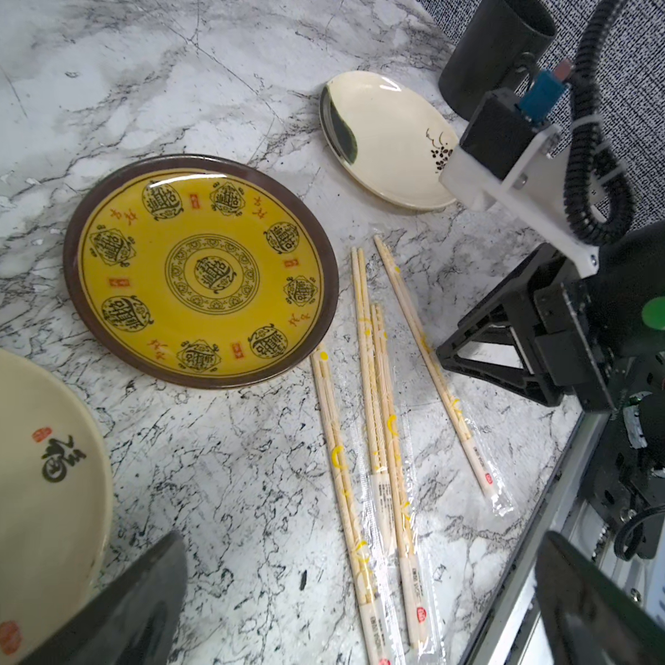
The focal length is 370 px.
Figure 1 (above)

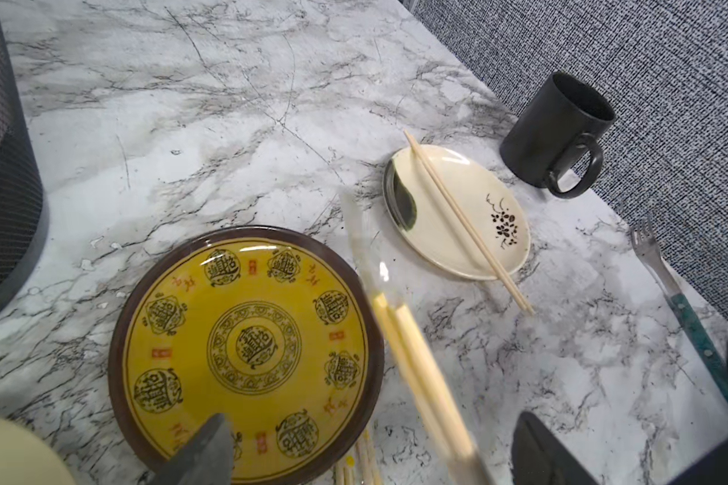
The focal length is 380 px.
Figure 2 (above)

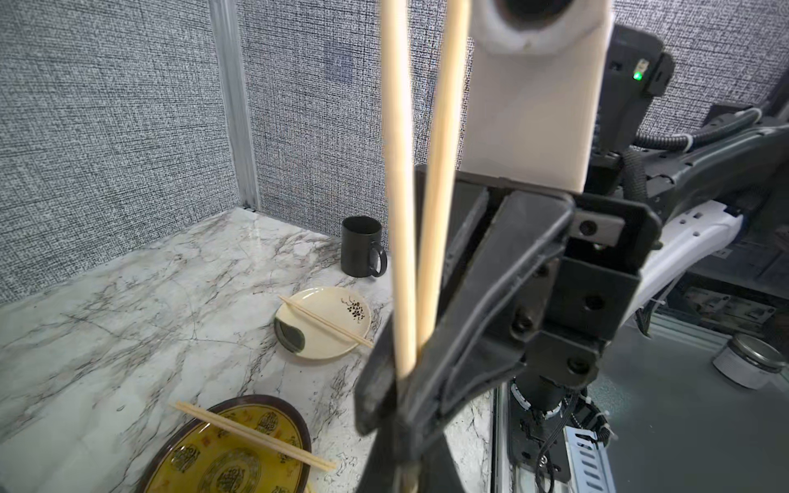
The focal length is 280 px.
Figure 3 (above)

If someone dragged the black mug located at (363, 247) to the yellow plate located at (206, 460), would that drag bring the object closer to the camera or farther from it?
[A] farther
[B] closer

[B]

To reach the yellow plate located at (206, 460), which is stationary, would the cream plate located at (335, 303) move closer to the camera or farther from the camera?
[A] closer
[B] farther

[A]

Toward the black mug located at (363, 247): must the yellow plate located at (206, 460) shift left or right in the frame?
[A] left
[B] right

[B]

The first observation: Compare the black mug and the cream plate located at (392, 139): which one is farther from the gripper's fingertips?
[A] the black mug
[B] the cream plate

[A]

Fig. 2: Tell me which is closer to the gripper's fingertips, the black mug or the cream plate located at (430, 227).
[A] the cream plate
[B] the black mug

[A]

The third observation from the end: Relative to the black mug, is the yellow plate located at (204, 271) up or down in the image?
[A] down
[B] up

[A]

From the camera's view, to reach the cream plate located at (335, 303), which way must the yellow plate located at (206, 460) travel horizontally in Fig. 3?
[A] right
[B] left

[A]

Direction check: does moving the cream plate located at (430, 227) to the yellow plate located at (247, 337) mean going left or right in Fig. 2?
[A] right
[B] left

[B]

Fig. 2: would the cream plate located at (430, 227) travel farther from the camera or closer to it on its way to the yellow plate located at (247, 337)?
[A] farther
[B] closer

[B]

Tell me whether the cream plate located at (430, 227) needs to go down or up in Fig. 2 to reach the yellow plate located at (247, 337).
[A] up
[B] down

[B]

